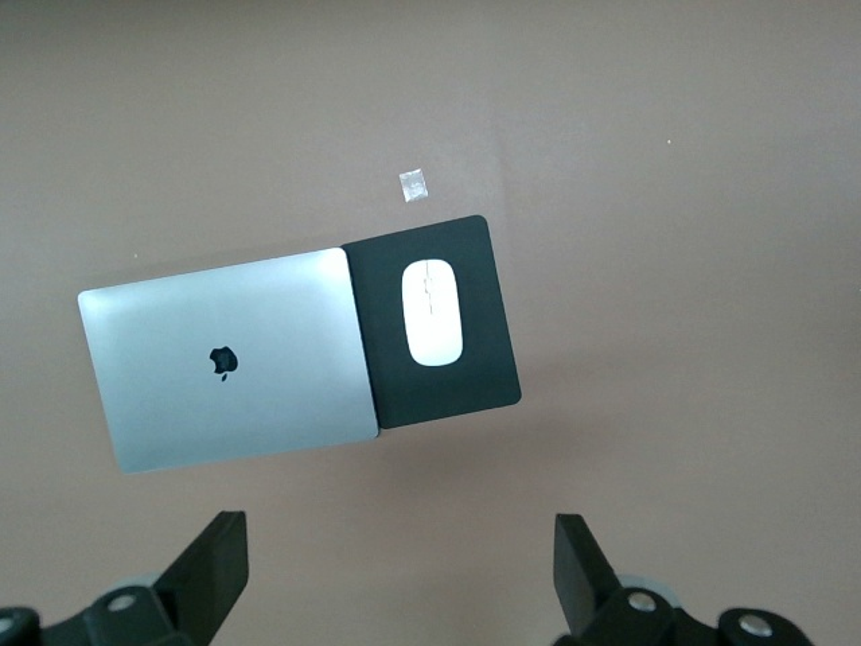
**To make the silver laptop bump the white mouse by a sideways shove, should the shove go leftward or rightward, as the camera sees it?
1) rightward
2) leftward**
1

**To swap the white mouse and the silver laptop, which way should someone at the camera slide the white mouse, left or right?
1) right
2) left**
2

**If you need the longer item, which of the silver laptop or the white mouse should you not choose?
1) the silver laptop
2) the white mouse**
2

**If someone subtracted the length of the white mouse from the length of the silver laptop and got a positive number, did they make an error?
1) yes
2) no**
2

